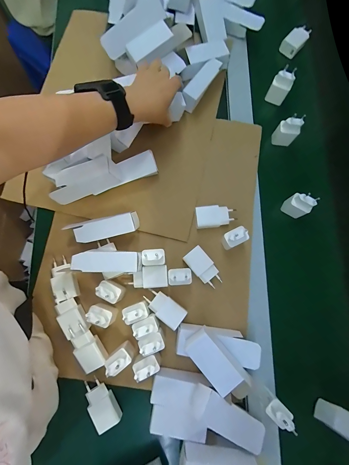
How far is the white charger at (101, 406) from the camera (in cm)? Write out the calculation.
Endpoints: (85, 381), (108, 430)
Real size ~ 9.2 cm
Size in pixels = sqrt((108 - 85)**2 + (430 - 381)**2) = 54 px
Focal length ~ 230 px
Distance = focal length * real size / size in pixels = 230 * 9.2 / 54 = 39.2 cm
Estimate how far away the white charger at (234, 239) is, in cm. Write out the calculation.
Endpoints: (222, 244), (248, 231)
Real size ~ 5.2 cm
Size in pixels = sqrt((248 - 222)**2 + (244 - 231)**2) = 29 px
Distance = focal length * real size / size in pixels = 230 * 5.2 / 29 = 41.2 cm
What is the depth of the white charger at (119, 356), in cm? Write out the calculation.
Endpoints: (105, 373), (133, 347)
Real size ~ 6.3 cm
Size in pixels = sqrt((133 - 105)**2 + (373 - 347)**2) = 38 px
Distance = focal length * real size / size in pixels = 230 * 6.3 / 38 = 38.1 cm
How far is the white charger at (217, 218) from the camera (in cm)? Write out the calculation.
Endpoints: (196, 221), (234, 218)
Real size ~ 7.3 cm
Size in pixels = sqrt((234 - 196)**2 + (221 - 218)**2) = 38 px
Distance = focal length * real size / size in pixels = 230 * 7.3 / 38 = 44.2 cm
